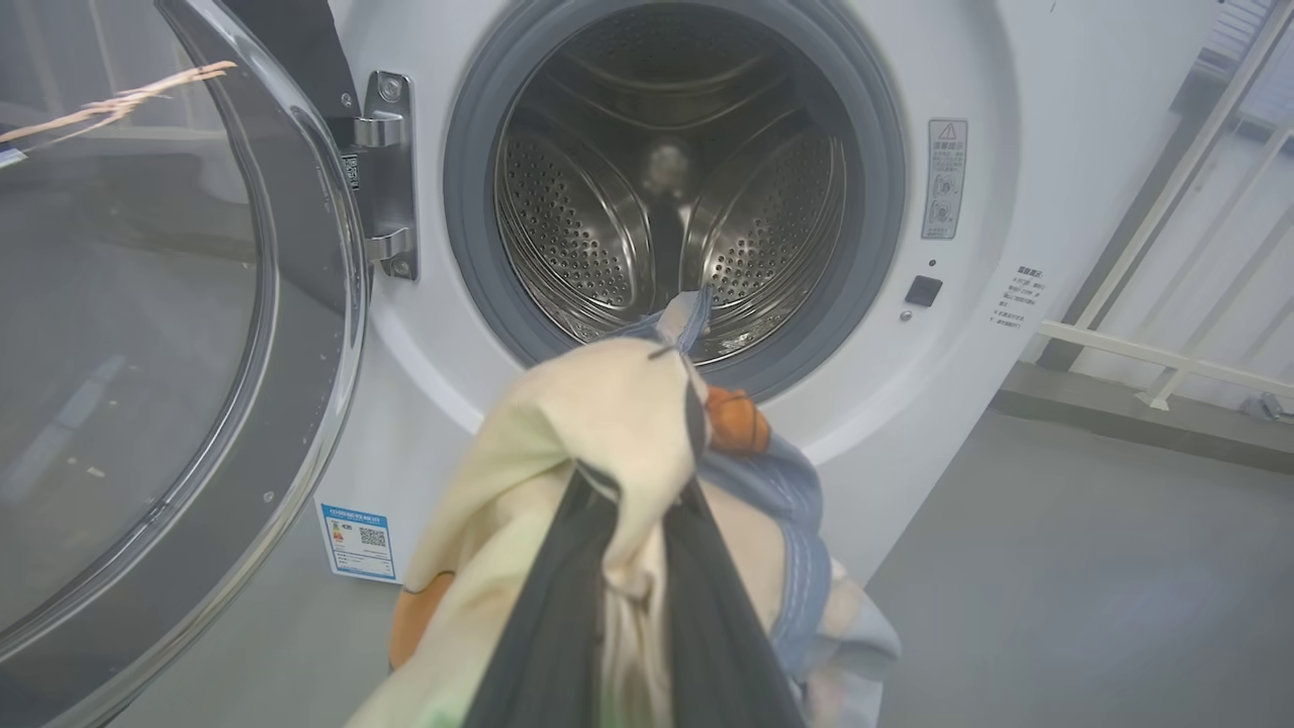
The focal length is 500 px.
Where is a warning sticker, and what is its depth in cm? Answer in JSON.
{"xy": [945, 127], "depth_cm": 33.2}
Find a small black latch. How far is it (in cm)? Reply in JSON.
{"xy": [923, 291], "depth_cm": 39.0}
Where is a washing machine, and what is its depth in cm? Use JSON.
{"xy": [451, 203], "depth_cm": 36.7}
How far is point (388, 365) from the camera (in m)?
0.412
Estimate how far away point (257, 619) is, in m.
0.514
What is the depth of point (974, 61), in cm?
30.8
